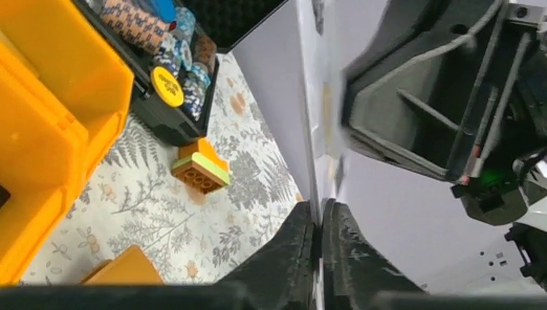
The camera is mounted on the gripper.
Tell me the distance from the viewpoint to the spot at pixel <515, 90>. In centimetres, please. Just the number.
26.4
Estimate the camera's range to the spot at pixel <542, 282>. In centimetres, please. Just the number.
48.3
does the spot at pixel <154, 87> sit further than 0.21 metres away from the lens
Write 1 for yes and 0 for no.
1
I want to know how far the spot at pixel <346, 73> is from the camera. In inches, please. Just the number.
6.3
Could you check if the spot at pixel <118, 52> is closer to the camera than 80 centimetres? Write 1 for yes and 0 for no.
1
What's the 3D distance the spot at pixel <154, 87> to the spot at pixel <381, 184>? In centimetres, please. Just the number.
55.4
